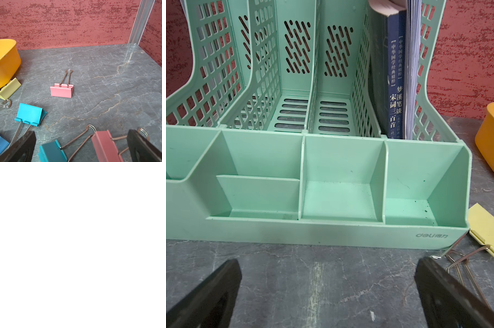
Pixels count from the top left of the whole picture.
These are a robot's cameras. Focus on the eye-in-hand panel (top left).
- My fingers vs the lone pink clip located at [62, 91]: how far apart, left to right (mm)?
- 43 millimeters left.
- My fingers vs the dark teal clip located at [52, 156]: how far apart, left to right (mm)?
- 41 millimeters left.
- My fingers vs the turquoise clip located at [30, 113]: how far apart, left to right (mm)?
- 99 millimeters left.
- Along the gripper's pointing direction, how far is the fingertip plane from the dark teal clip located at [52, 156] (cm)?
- I'd say 1.9 centimeters.
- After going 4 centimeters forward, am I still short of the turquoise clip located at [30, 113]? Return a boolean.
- True
